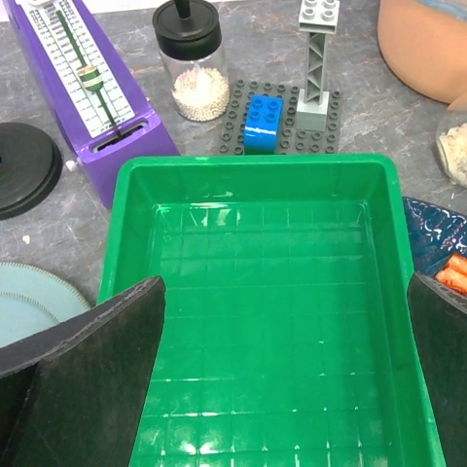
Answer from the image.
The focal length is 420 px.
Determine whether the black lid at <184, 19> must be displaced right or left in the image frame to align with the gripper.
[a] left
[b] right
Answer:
[b] right
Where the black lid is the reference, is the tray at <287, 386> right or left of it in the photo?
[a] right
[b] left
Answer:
[a] right
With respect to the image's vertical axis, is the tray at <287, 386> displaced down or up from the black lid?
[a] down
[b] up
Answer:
[a] down
